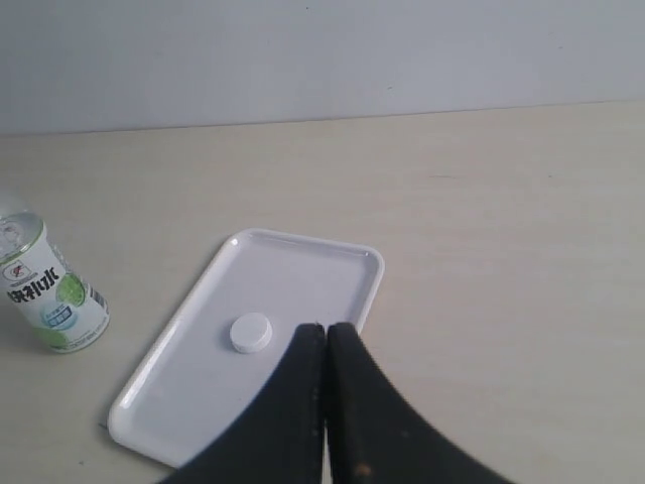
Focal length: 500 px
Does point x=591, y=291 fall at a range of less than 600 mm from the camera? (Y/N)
Y
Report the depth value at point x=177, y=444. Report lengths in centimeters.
43.0 cm
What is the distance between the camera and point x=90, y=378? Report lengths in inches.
19.7 in
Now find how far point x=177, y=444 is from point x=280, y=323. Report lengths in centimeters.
13.9 cm
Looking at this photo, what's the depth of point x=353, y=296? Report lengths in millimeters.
503 mm
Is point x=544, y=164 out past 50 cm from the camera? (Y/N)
Y
